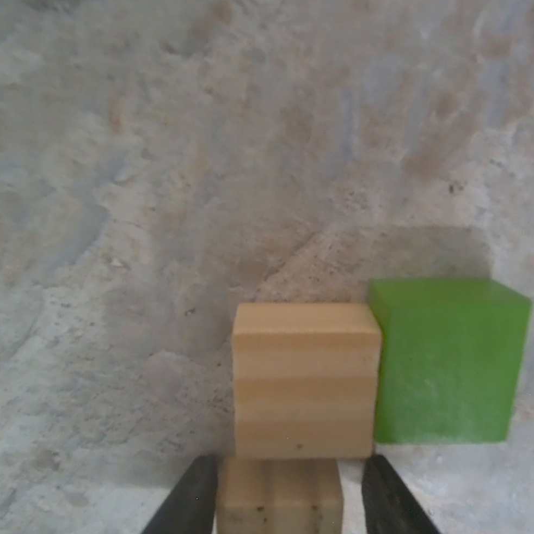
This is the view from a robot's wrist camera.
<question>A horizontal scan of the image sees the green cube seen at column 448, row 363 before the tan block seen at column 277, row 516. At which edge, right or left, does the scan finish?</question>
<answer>left</answer>
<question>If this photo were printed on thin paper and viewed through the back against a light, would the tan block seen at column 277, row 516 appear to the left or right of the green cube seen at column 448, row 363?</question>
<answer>right</answer>
